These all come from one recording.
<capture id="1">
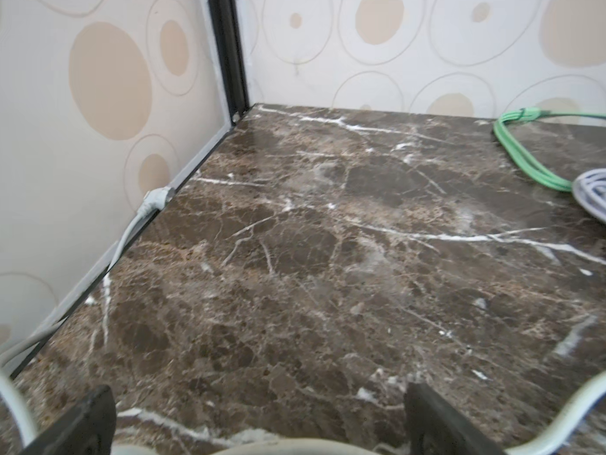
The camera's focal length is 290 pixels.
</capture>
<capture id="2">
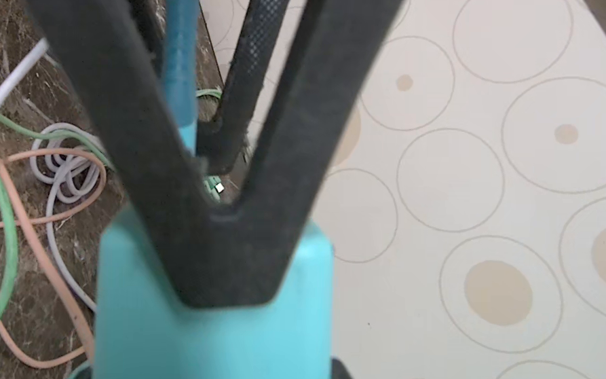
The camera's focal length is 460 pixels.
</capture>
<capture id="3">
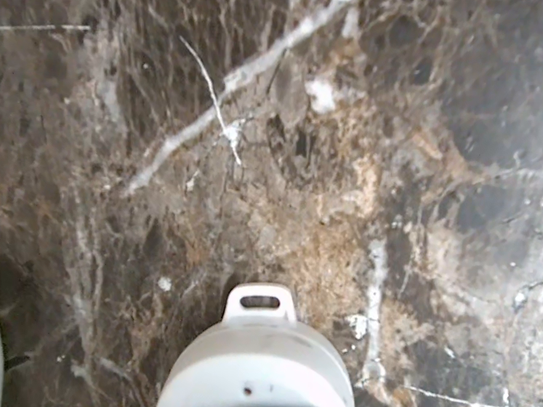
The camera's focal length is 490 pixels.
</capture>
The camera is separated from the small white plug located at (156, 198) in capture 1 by fourteen inches.
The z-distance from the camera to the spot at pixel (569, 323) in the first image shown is eight inches.
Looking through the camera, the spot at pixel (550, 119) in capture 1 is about fifteen inches away.
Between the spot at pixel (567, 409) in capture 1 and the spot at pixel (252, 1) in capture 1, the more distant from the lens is the spot at pixel (252, 1) in capture 1.
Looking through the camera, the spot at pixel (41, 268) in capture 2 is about eleven inches away.
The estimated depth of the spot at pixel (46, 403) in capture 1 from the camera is seven inches.
